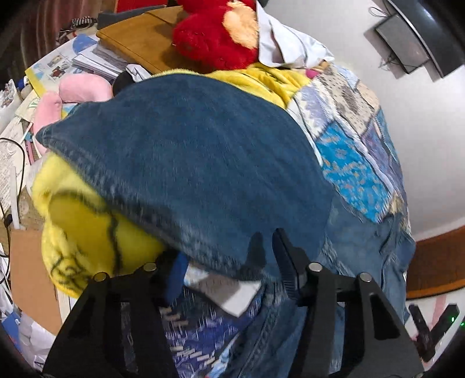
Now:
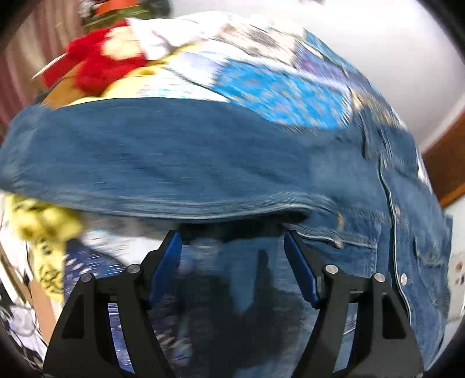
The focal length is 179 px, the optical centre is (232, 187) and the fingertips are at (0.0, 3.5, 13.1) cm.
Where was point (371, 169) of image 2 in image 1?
[379, 262]
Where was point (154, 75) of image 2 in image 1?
[285, 102]
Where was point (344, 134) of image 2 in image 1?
[379, 230]
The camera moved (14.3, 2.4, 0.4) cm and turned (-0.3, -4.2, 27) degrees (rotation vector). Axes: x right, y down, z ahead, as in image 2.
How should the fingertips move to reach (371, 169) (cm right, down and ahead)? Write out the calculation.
Match in image 1: (379, 262)
Lens distortion: too large to triangulate
Depth ≈ 22.5 cm
Right of the camera ≈ 22.4 cm
Down from the camera ≈ -2.9 cm
Offset = (right, down, depth) − fingertips = (22.4, -2.9, 22.5) − (0.0, 3.5, 13.1) = (22.4, -6.4, 9.4) cm
Between the fingers? no
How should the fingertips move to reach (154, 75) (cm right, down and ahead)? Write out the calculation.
Match in image 1: (285, 102)
Lens distortion: too large to triangulate
Depth ≈ 20.7 cm
Right of the camera ≈ -11.5 cm
Down from the camera ≈ -16.4 cm
Offset = (right, down, depth) − fingertips = (-11.5, -16.4, 20.7) − (0.0, 3.5, 13.1) = (-11.5, -19.9, 7.6) cm
Between the fingers? no
